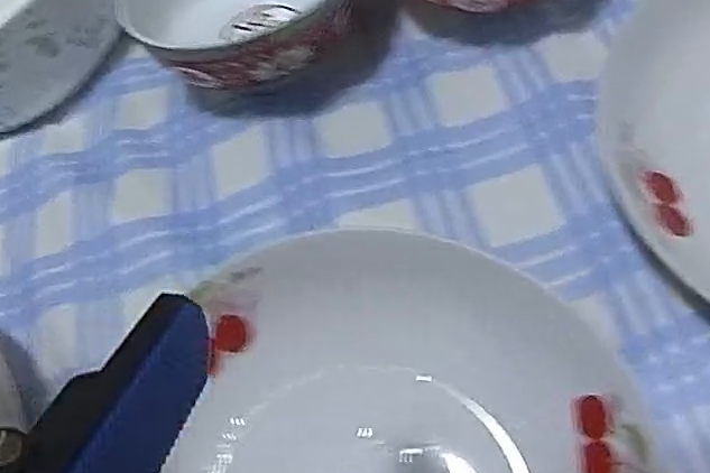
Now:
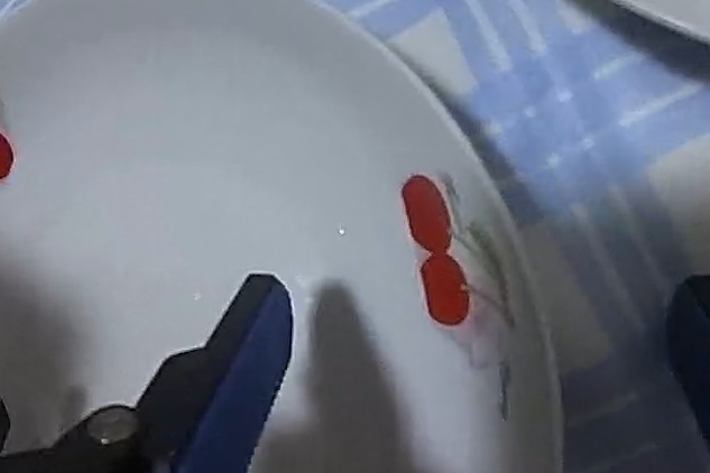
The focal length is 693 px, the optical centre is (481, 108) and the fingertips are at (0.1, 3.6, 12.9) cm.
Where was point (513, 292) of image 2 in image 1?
[652, 462]
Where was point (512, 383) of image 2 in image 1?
out of view
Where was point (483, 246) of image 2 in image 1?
[634, 436]
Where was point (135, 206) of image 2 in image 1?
[359, 390]
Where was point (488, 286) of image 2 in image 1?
[632, 459]
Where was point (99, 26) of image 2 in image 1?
[356, 266]
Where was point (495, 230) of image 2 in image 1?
[644, 427]
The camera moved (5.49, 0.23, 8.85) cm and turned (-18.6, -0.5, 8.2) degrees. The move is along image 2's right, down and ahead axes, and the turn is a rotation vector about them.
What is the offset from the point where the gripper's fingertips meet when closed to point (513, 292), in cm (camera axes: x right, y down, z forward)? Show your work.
Same point in image 1: (652, 462)
Lens distortion: too large to triangulate
Estimated depth ≈ 11.2 cm
Right of the camera = (x - centre x) · depth / focal length = (513 - 481) · 11.2 / 693 = 0.5 cm
Down from the camera = (y - centre y) · depth / focal length = (292 - 108) · 11.2 / 693 = 3.0 cm
Offset = (right, down, depth) - fingertips = (0.5, 3.0, 11.2) - (0.1, 3.6, 12.9) = (0.4, -0.6, -1.7) cm
Would the fingertips close on that exact spot? maybe
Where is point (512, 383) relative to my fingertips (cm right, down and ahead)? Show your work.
Same point in image 1: out of view, so can't triangulate
Estimated depth ≈ 11.2 cm
Right of the camera ≈ 0.5 cm
Down from the camera ≈ 4.7 cm
Offset = (right, down, depth) - fingertips = (0.5, 4.7, 11.2) - (0.1, 3.6, 12.9) = (0.4, 1.1, -1.7) cm
Would the fingertips close on that exact spot? yes
